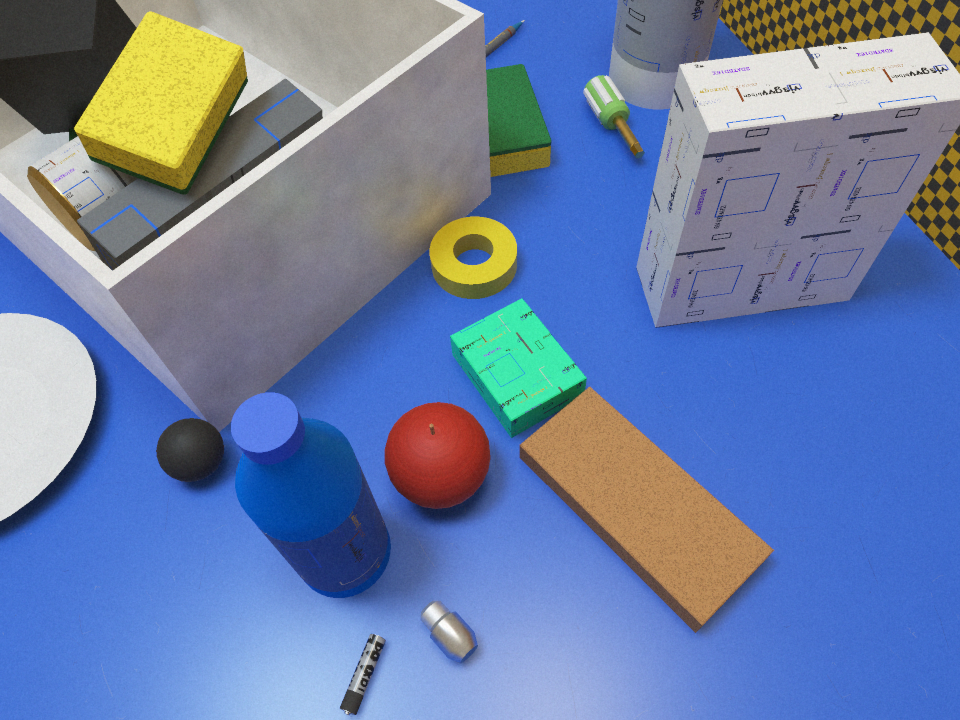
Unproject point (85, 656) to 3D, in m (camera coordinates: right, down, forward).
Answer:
(-0.242, 0.182, 0.463)

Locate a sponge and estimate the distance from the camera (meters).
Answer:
(164, 103), 0.512 meters

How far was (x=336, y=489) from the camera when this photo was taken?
0.37 metres

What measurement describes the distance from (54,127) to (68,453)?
311 mm

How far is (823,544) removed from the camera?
0.48 m

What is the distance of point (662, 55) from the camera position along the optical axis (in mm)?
652

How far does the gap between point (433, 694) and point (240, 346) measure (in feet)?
0.83

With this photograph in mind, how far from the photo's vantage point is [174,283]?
43.0cm

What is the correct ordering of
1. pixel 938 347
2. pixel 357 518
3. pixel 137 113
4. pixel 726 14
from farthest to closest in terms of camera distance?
pixel 726 14, pixel 938 347, pixel 137 113, pixel 357 518

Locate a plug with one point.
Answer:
[449,631]

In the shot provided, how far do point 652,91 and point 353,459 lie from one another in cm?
47.4

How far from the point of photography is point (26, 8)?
0.58 m

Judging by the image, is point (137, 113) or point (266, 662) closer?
point (266, 662)

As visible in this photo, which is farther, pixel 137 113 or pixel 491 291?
pixel 491 291

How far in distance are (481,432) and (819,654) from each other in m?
0.24

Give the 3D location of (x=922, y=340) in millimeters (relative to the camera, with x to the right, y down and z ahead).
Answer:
(326, -14, 557)

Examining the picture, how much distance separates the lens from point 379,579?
48.1cm

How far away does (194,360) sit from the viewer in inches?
18.85

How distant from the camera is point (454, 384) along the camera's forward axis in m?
0.55
